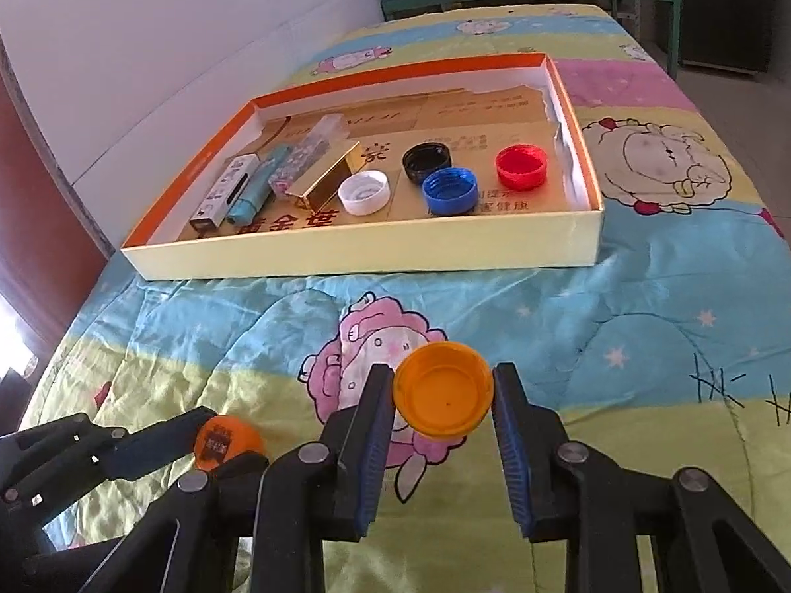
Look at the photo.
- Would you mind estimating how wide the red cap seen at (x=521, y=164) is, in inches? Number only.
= 1.2
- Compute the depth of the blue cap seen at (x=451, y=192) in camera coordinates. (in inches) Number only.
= 9.1
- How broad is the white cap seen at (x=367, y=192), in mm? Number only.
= 31
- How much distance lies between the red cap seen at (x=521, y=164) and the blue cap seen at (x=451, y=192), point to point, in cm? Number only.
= 4.7
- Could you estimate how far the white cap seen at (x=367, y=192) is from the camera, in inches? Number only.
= 9.6
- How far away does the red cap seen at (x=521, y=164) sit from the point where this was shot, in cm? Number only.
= 23.9
